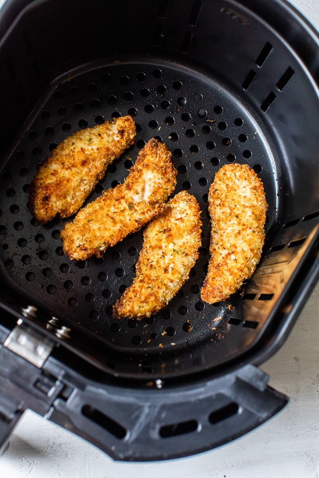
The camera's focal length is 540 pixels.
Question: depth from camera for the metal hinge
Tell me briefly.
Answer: The camera depth at the metal hinge is 33.9 cm.

